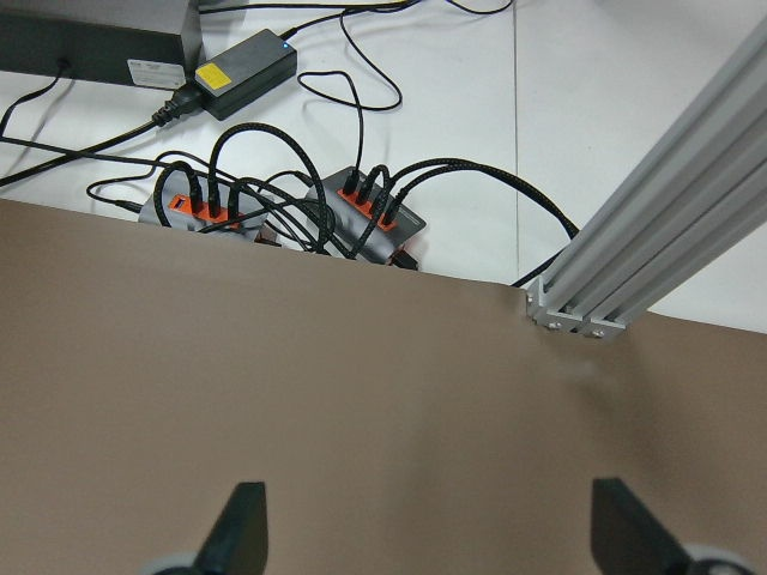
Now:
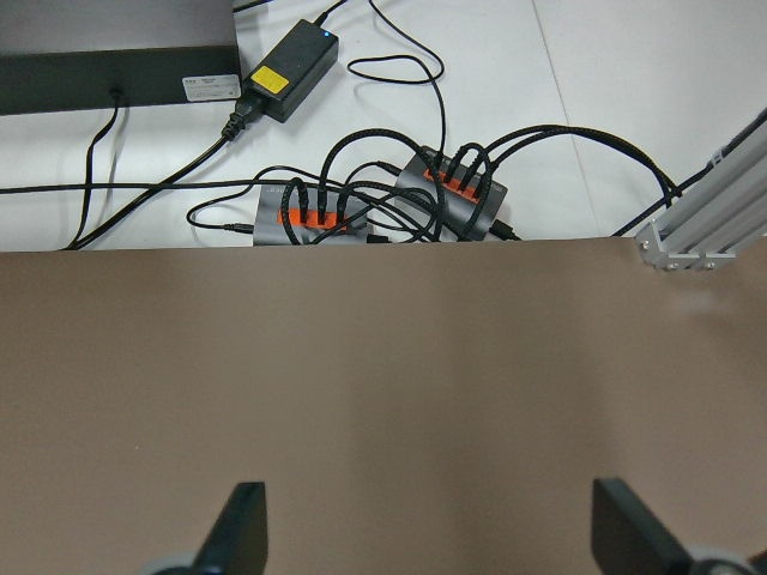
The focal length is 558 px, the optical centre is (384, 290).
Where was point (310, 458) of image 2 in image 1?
[85, 437]
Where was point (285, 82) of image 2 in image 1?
[228, 81]
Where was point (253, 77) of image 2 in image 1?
[198, 71]
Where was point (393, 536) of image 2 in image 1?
[139, 540]
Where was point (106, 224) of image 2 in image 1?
[9, 178]
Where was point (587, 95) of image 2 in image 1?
[545, 152]
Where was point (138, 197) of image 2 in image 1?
[52, 159]
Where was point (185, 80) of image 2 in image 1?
[130, 62]
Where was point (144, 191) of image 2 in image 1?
[60, 155]
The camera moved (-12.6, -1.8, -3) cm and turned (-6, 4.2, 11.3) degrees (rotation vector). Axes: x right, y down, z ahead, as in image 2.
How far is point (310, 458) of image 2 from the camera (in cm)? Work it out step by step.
Same point in image 1: (85, 437)
Lens distortion: small
Without the rotation = (85, 437) rotated by (6, -4.2, -11.3) degrees = (70, 441)
Disparity in x = 70 - 310 = -240 px
Pixels from centre = 70 - 384 = -314 px
Depth = (focal length · move right - pixels from centre · move ahead) / disparity = (558 · (-12.6) - (-314) · (-3)) / (-240) = (-7030.8 - 942) / (-240) = -7972.8 / (-240) = 33.2 cm
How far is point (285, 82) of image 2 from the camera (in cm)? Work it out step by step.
Same point in image 1: (228, 81)
Lens distortion: small
Without the rotation = (228, 81) rotated by (6, -4.2, -11.3) degrees = (128, 47)
Disparity in x = 128 - 285 = -157 px
Pixels from centre = 128 - 384 = -256 px
Depth = (focal length · move right - pixels from centre · move ahead) / disparity = (558 · (-12.6) - (-256) · (-3)) / (-157) = (-7030.8 - 768) / (-157) = -7798.8 / (-157) = 49.7 cm
